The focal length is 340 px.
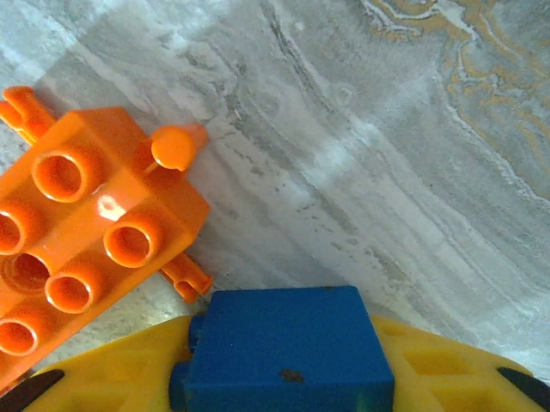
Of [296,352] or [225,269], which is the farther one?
[225,269]

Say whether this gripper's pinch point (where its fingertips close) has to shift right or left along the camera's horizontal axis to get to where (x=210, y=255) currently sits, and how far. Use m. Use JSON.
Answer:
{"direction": "left", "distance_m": 0.018}

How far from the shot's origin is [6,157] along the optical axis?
0.254ft

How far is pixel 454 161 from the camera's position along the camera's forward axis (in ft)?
0.261

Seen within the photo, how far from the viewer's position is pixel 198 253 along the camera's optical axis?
8.6 centimetres

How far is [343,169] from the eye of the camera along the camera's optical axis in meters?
0.080

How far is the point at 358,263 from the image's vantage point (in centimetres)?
8.8

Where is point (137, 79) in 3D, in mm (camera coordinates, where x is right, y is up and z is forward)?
(-30, 28, 73)

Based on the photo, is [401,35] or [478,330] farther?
[478,330]

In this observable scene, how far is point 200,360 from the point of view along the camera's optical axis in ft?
0.217

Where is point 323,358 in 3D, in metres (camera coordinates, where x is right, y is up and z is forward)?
(0.009, -0.030, 0.066)

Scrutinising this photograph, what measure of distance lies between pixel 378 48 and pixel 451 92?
0.019 metres

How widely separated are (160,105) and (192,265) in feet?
0.125

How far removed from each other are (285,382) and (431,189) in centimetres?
5.5

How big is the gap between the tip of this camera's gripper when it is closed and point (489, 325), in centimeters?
6.0

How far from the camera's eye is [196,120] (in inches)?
2.98

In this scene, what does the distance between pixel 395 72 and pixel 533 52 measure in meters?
0.030

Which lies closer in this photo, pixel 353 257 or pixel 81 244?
pixel 81 244

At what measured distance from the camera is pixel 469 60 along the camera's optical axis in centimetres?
7.2

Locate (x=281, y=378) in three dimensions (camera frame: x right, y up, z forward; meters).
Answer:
(0.001, -0.032, 0.061)

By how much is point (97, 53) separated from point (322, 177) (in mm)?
56

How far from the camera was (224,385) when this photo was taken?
0.060 meters

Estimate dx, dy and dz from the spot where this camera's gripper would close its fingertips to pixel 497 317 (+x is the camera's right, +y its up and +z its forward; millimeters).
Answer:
(61, 4, 1)

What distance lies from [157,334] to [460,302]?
80mm
